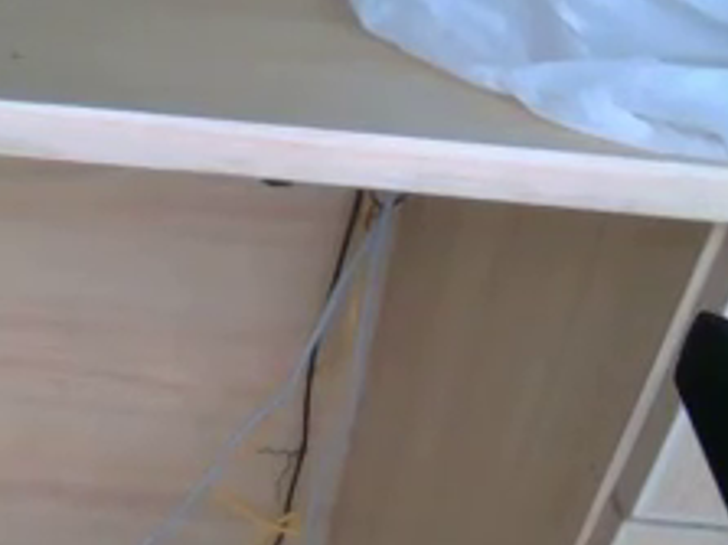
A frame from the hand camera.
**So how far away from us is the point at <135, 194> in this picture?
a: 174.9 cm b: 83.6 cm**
b: 83.6 cm

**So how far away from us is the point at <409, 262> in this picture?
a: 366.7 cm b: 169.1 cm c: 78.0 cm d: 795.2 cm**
c: 78.0 cm

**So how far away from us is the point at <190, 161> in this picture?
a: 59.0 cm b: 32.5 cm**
b: 32.5 cm

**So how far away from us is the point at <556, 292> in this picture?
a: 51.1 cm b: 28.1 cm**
a: 51.1 cm

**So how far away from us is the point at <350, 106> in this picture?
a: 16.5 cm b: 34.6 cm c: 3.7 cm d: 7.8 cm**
b: 34.6 cm

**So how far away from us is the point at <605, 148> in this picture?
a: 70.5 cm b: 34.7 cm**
b: 34.7 cm

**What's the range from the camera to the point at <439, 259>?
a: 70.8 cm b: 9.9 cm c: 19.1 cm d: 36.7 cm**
a: 70.8 cm

